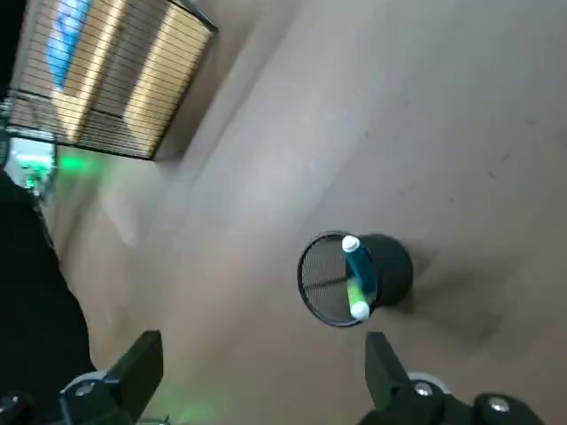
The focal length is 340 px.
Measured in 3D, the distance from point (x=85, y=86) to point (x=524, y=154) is 62.3cm.
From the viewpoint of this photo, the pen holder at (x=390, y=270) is 33.4cm away.
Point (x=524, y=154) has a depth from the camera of 31.3cm.
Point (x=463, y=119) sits 34.6cm from the camera.
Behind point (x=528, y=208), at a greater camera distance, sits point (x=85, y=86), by 25.2cm.
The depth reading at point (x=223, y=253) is 56.9cm.
